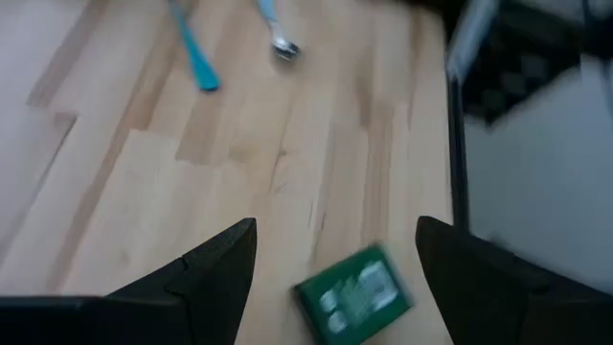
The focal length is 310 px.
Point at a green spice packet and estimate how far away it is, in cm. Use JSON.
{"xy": [353, 294], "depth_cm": 23.4}
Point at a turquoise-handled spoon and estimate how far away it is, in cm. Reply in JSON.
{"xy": [194, 57], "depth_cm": 31.2}
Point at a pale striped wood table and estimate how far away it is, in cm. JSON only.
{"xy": [286, 164], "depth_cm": 29.4}
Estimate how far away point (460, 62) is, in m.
0.38
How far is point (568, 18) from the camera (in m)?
0.45
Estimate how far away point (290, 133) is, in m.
0.31
